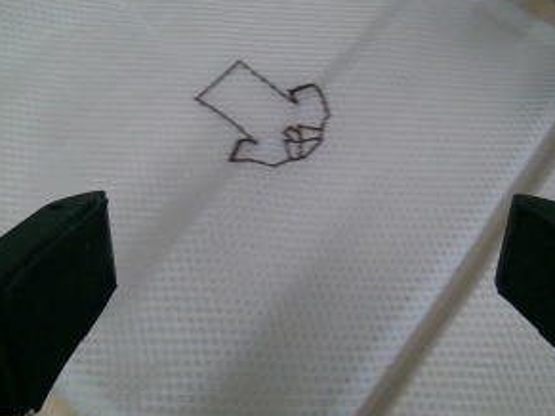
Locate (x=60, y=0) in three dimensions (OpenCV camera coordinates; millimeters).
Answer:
(-128, -122, 241)

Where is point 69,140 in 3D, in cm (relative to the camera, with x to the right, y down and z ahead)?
(-10.5, -3.4, 20.9)

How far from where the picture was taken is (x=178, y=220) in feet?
0.640

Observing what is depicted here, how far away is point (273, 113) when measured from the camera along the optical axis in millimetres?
216

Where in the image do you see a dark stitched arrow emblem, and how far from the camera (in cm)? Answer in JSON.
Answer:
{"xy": [266, 117], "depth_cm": 21.5}

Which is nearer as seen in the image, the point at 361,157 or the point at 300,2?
the point at 361,157

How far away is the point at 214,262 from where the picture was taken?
0.188 m

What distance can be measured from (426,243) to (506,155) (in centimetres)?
6.7

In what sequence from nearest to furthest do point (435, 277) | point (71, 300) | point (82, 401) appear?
point (71, 300) → point (82, 401) → point (435, 277)

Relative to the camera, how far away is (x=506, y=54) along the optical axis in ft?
0.767

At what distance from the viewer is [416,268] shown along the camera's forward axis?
19.0cm

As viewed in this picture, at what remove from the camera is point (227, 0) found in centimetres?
24.4

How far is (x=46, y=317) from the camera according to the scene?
0.070 m

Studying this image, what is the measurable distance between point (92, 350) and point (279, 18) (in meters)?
0.199

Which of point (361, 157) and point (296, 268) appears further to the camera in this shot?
point (361, 157)

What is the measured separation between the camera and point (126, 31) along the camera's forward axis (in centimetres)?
23.4

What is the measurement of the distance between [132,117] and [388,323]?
0.527 feet

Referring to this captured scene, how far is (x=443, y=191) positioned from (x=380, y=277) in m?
0.055
